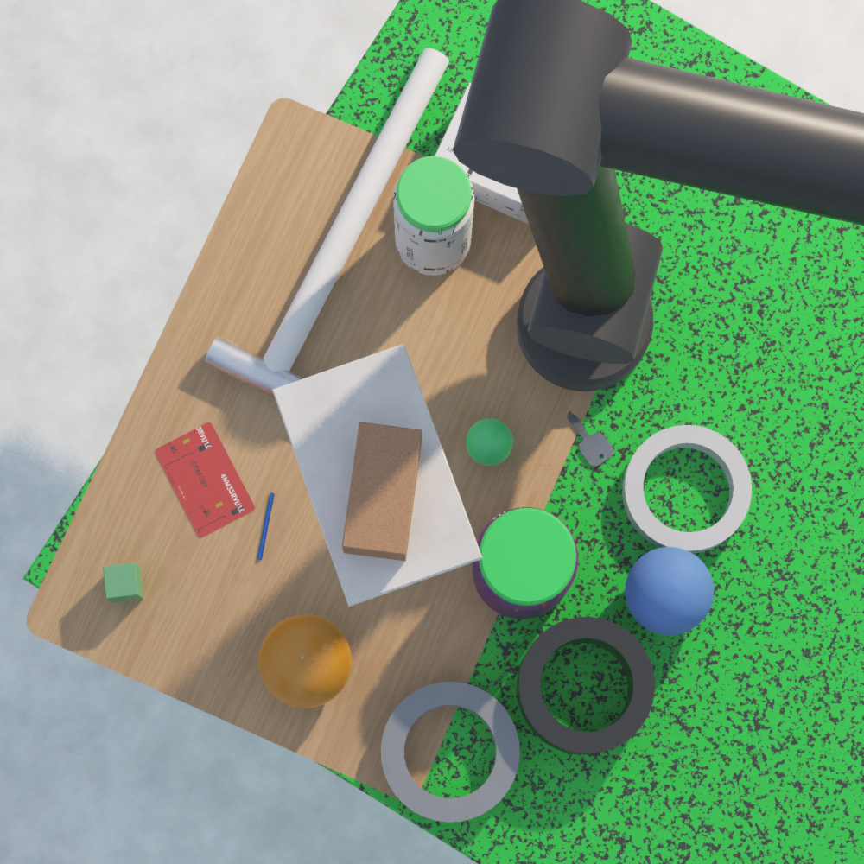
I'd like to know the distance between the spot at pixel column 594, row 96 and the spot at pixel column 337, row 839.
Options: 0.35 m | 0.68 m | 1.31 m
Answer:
1.31 m
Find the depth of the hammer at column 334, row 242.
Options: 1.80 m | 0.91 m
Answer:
1.80 m
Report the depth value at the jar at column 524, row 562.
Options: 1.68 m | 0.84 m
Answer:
1.68 m
